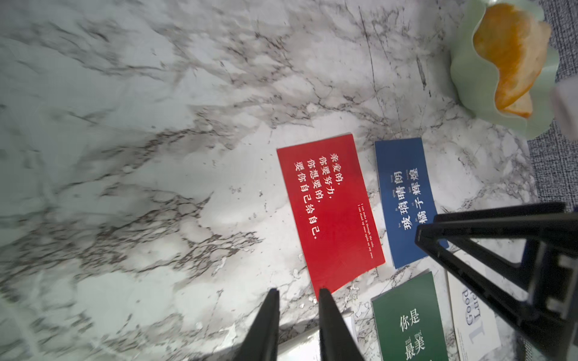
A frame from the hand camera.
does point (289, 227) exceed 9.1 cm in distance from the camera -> yes
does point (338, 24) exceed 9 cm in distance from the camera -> yes
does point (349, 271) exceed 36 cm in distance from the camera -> no
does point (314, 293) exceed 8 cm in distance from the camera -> yes
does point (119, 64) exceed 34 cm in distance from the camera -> no
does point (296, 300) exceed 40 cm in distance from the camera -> no
